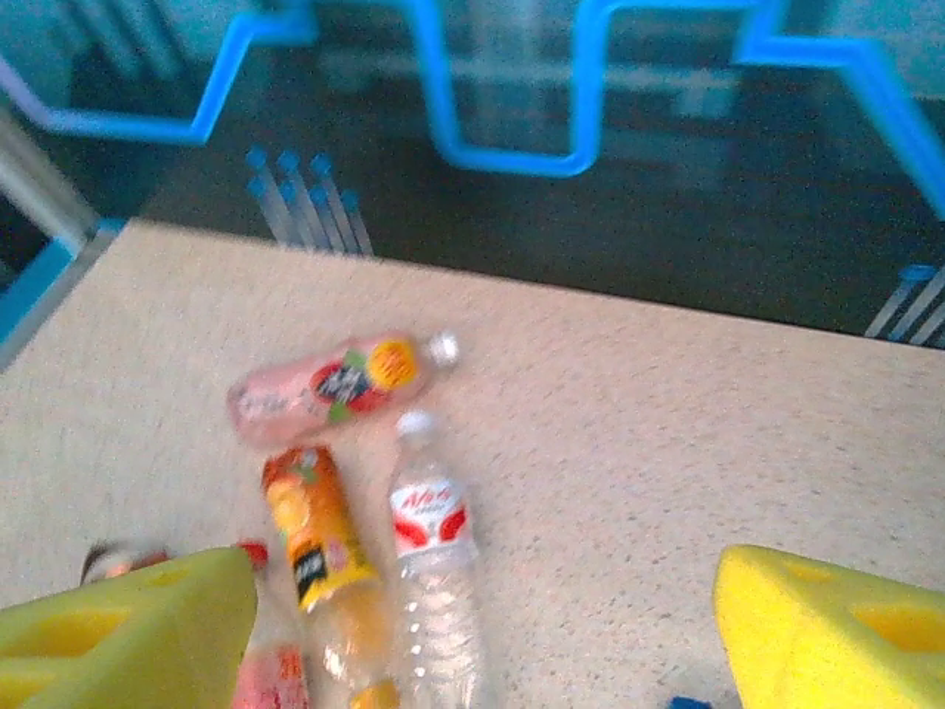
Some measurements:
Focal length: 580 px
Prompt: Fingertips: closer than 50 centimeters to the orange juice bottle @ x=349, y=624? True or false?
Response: true

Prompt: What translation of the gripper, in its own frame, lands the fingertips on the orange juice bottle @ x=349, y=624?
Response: left 8.9 centimeters, down 26.5 centimeters, forward 20.5 centimeters

